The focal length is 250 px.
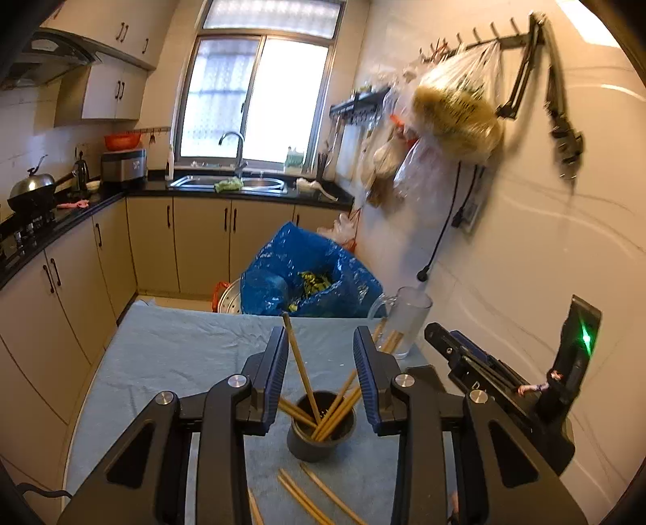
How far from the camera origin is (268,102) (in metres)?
1.590

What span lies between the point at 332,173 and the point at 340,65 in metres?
0.934

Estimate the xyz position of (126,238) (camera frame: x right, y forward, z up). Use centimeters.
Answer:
(-125.5, 123.0, 19.8)

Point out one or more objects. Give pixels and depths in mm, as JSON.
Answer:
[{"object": "dark cup", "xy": [308, 449], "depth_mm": 261}, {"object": "grey cloth", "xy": [170, 355], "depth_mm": 396}, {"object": "blue bag", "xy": [307, 279], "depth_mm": 889}]

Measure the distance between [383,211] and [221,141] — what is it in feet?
3.876

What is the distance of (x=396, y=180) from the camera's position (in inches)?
26.31

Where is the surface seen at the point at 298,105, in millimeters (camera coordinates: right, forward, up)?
(-183, 1646, 1291)

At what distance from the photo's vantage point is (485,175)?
50.0 cm

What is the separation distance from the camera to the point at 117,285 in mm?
1154

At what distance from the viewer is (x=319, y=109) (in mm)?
1640

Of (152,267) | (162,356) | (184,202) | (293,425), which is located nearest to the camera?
(293,425)

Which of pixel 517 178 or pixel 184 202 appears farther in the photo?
pixel 184 202

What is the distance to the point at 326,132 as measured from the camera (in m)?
1.675

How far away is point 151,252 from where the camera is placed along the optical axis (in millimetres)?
1349

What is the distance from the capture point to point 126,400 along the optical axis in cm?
27.8

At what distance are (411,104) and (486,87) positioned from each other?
19.7 cm

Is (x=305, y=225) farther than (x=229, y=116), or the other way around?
(x=229, y=116)

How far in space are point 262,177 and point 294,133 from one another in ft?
1.498
